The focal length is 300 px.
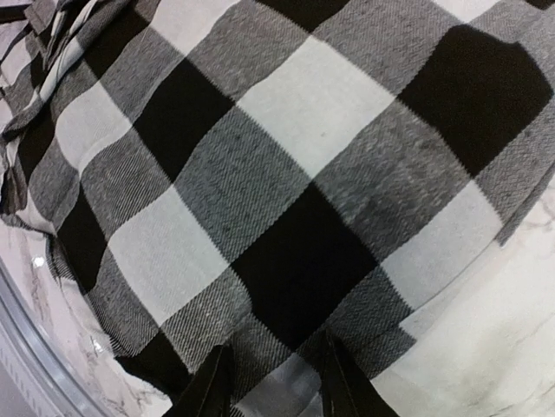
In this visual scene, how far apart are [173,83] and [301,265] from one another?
3.63 inches

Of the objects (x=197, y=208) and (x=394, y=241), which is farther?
(x=197, y=208)

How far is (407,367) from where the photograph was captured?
0.283 feet

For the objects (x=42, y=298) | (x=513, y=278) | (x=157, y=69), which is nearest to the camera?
(x=513, y=278)

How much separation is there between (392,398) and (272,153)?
99mm

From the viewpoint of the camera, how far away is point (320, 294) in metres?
0.096

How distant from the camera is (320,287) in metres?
0.096

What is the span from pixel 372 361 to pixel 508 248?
0.200 ft

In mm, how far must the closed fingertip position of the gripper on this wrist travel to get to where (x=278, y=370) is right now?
11

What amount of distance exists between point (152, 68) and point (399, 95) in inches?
4.28

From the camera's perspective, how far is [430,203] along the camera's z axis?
8.5 centimetres

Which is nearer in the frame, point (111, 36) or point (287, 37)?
point (287, 37)

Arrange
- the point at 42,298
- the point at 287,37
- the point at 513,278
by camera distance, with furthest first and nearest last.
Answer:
the point at 42,298 → the point at 287,37 → the point at 513,278

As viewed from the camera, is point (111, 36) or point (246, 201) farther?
point (111, 36)

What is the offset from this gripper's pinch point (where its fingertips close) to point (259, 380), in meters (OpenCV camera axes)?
(-0.005, 0.015, 0.007)

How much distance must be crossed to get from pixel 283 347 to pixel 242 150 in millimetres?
72

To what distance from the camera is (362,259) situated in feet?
0.302

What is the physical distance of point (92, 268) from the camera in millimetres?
133

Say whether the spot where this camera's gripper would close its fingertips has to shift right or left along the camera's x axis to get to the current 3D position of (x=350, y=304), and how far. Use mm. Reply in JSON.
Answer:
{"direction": "right", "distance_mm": 25}

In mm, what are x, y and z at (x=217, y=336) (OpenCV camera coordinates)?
(-20, 50, 106)

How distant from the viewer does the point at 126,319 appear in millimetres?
124

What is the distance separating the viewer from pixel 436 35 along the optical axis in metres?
0.084

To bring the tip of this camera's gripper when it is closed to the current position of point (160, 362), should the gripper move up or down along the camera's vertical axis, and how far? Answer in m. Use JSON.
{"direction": "down", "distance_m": 0.019}

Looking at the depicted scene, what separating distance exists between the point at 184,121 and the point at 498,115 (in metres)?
0.118

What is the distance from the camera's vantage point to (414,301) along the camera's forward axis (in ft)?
0.283

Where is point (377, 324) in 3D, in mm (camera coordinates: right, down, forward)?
(36, 39, 90)

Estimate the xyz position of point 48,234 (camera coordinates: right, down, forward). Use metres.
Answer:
(-0.136, 0.018, 0.149)
